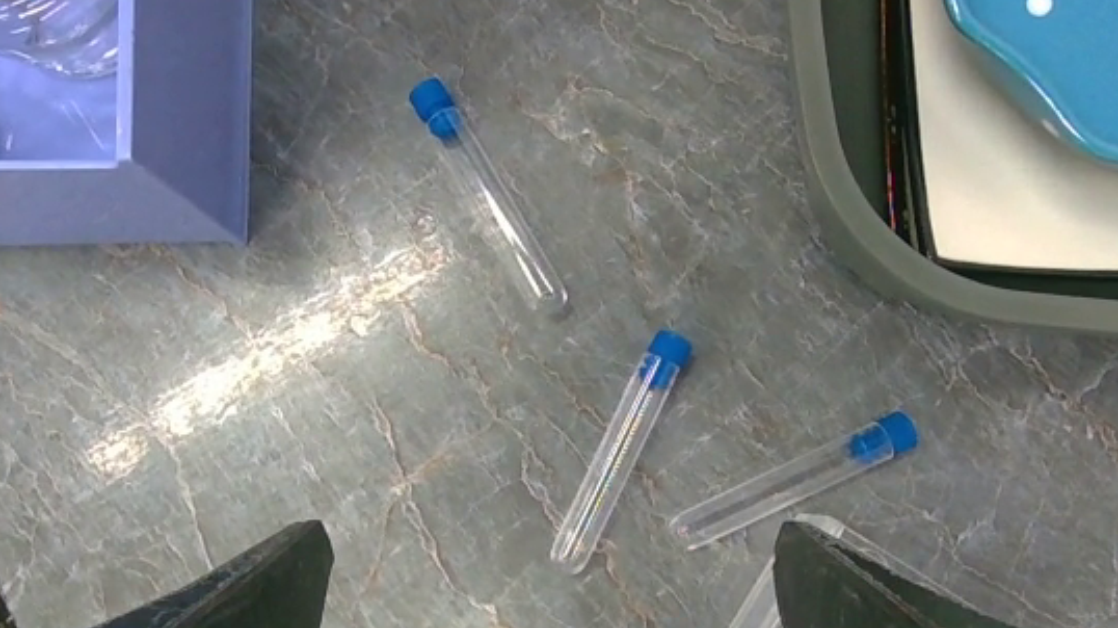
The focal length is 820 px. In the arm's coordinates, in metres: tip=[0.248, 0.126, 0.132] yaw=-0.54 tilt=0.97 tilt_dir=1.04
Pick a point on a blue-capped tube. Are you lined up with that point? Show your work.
Blue-capped tube: pixel (630, 429)
Spot straight below the gripper: (554, 536)
Offset right in the image ≈ 0.025 m
Offset up in the image ≈ 0.035 m
Image right, in the arm's axes = (cos(yaw), sin(yaw)) = (cos(-0.54), sin(-0.54)) = (0.858, -0.514)
Image up, in the arm's axes = (-sin(yaw), cos(yaw)) = (0.514, 0.858)
Move = offset right × image right + offset up × image up = 0.025 × (0.858, -0.514) + 0.035 × (0.514, 0.858) = (0.039, 0.017) m
Goal = tip + move = (0.248, 0.126) + (0.039, 0.017) = (0.287, 0.143) m
Distance to move = √(0.039² + 0.017²) = 0.043 m
Lined up (within 0.02 m)? 0.043 ≥ 0.02, so no
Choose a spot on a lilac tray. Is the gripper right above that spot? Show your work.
Lilac tray: pixel (136, 154)
Spot straight below the gripper: (554, 536)
Offset right in the image ≈ -0.105 m
Offset up in the image ≈ 0.097 m
Image right, in the arm's axes = (cos(yaw), sin(yaw)) = (cos(-0.54), sin(-0.54)) = (0.858, -0.514)
Image up, in the arm's axes = (-sin(yaw), cos(yaw)) = (0.514, 0.858)
Move = offset right × image right + offset up × image up = -0.105 × (0.858, -0.514) + 0.097 × (0.514, 0.858) = (-0.040, 0.137) m
Goal = tip + move = (0.248, 0.126) + (-0.040, 0.137) = (0.208, 0.263) m
Distance to move = √((-0.040)² + 0.137²) = 0.143 m
Lined up (within 0.02 m)? 0.143 ≥ 0.02, so no
